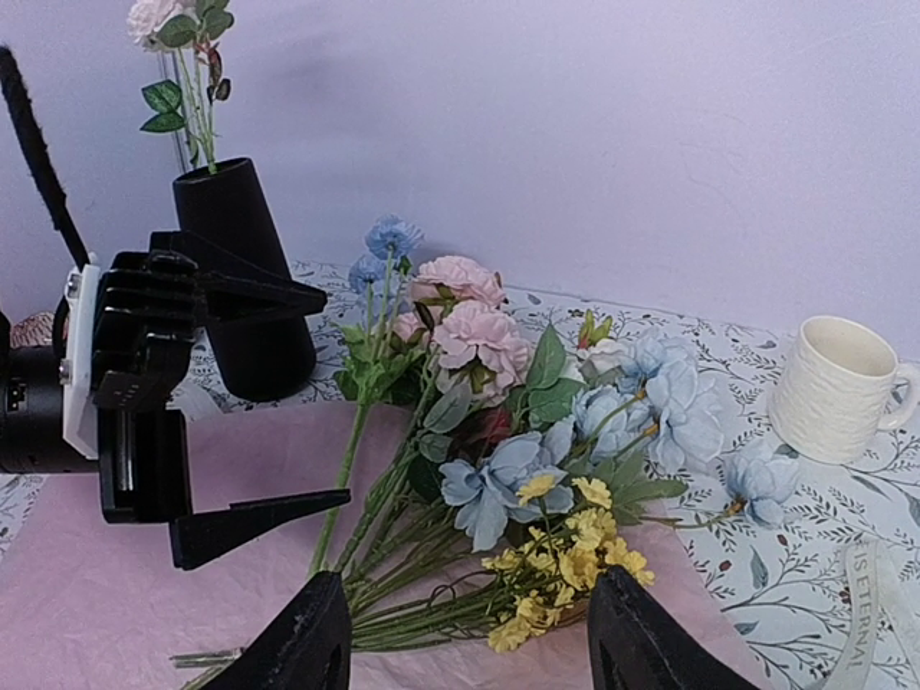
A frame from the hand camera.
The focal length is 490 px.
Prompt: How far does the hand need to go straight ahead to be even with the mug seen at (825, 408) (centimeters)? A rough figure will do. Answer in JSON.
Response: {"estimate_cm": 18}

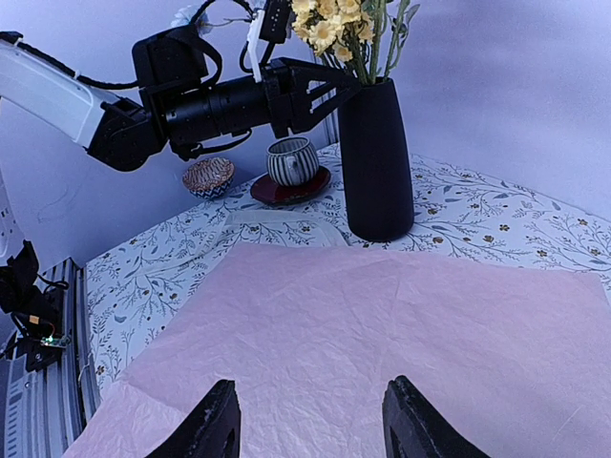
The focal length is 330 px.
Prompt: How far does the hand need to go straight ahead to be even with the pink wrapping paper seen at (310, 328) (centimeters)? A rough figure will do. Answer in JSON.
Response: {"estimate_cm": 20}

